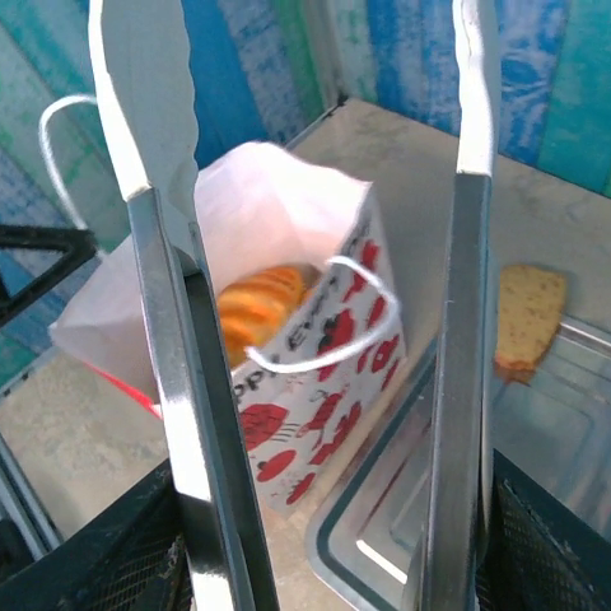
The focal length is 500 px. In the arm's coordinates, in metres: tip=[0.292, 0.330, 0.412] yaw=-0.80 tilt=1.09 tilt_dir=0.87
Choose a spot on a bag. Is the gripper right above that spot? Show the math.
Bag: at (271, 209)
Going straight down, the gripper lands at: (431, 601)
Gap right in the image ≈ -0.093 m
Gap up in the image ≈ 0.280 m
Image right, in the arm's axes = (cos(yaw), sin(yaw)) = (cos(-0.80), sin(-0.80)) = (0.697, -0.717)
Image up, in the arm's axes = (-sin(yaw), cos(yaw)) = (0.717, 0.697)
Move = gap right * image right + gap up * image up = -0.093 * (0.697, -0.717) + 0.280 * (0.717, 0.697) = (0.136, 0.262) m
New position = tip + move = (0.292, 0.330) + (0.136, 0.262) = (0.428, 0.592) m
Distance to move = sqrt(0.136^2 + 0.262^2) = 0.295 m
Lined up (within 0.02 m)? 0.295 >= 0.02, so no
